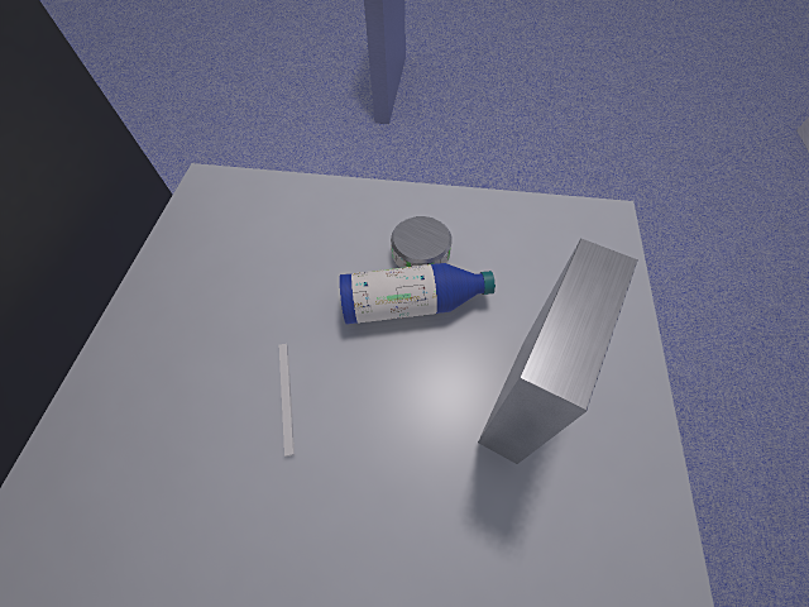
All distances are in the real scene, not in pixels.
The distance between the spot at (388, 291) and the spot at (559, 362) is 24.7 cm.
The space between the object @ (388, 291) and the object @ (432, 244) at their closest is 1.0 cm.
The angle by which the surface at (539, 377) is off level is 1°.
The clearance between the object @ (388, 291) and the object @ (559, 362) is 6.7 cm.
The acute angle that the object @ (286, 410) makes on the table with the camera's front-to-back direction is 10°.
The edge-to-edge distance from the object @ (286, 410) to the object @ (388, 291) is 7.9 cm.
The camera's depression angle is 59°.
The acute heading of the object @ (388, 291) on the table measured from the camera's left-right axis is 7°.
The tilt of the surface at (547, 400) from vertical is 1°.
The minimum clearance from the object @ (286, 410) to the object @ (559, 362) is 20.4 cm.
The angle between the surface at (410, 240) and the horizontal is 0°.
